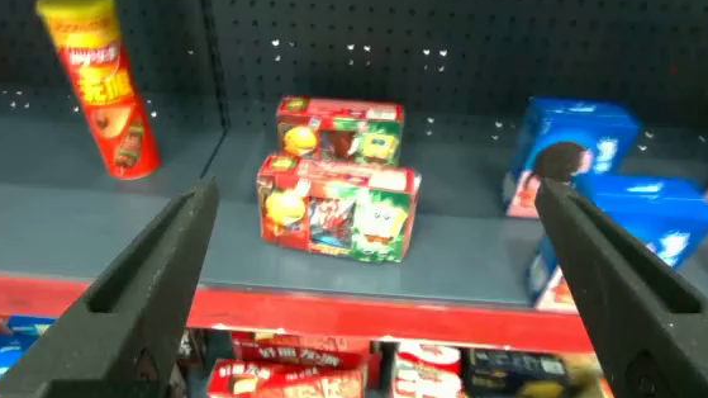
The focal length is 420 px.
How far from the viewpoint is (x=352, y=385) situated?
629 millimetres

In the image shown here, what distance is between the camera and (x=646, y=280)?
0.283 ft

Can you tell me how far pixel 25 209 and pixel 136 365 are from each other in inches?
20.73

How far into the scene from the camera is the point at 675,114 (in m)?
0.549

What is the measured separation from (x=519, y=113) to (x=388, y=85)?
0.601 feet

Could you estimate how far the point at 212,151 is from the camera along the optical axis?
0.567 m

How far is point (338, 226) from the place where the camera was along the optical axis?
405mm

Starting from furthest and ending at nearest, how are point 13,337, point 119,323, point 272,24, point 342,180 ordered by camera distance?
point 13,337, point 272,24, point 342,180, point 119,323

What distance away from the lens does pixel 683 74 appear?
1.691ft

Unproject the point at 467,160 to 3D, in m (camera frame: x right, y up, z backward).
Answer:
(0.153, 0.052, -0.560)

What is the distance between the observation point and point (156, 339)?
0.265 ft

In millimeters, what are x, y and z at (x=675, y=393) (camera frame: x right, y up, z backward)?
(55, -33, -70)

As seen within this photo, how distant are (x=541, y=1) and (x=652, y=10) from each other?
0.127m

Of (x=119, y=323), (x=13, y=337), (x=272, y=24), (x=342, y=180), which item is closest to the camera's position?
(x=119, y=323)

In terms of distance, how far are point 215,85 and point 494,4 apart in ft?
1.219

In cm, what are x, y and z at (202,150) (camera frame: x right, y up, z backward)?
(-21.1, 6.7, -56.7)

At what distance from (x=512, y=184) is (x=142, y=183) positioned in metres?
0.449

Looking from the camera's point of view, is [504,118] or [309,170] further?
[504,118]

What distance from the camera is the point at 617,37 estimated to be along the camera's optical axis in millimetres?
494

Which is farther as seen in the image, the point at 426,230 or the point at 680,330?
the point at 426,230

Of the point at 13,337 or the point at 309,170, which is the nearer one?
the point at 309,170

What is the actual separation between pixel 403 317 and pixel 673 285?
32.6cm

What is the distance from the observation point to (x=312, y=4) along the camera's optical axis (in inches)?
19.46
